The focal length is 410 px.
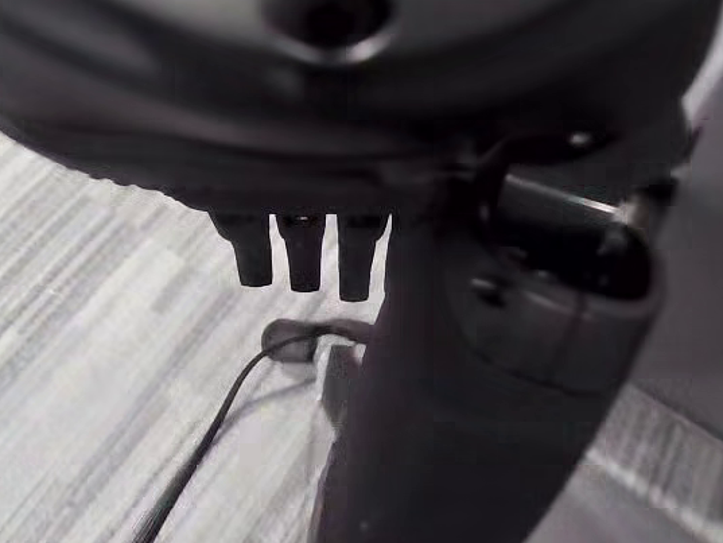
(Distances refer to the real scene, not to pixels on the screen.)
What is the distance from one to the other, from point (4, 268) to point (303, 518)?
2.117 feet

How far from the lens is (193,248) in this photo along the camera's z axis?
0.709 metres

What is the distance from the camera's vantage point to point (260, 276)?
135 mm

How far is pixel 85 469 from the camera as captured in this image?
0.579m

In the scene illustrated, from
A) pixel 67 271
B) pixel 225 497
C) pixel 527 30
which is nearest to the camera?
pixel 527 30

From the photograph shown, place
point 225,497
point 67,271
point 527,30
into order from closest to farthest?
point 527,30 → point 225,497 → point 67,271

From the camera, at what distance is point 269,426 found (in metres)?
0.624

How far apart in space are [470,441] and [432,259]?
5.4cm

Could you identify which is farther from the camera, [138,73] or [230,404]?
[230,404]

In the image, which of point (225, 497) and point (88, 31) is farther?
point (225, 497)

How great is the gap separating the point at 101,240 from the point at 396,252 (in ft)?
2.591

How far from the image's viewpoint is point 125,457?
0.589m

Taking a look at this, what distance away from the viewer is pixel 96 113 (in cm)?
4.3

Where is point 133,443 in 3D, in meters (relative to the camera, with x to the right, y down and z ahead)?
(-0.347, 0.264, 0.597)

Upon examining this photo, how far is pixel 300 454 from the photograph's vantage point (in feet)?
2.018

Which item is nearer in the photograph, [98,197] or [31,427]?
[31,427]

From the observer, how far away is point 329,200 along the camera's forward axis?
51mm

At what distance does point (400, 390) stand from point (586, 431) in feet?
0.122

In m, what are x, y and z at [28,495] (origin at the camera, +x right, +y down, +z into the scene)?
(-0.488, 0.328, 0.561)

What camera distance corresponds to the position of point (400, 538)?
0.122m

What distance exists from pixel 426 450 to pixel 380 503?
0.034 metres

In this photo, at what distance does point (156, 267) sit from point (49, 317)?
185mm

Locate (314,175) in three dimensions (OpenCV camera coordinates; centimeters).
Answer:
(-0.6, -1.1, 4.8)
